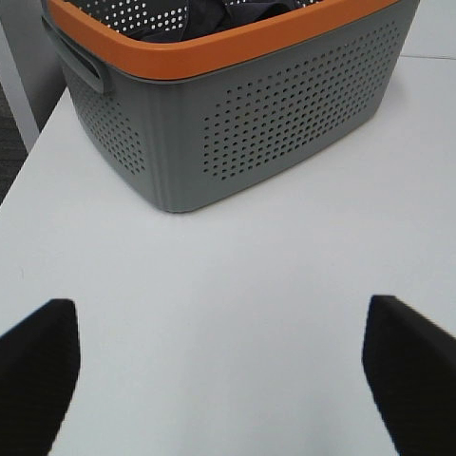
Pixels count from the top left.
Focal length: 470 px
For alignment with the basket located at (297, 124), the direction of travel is right.
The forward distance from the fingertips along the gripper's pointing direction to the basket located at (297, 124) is 14.4 inches.
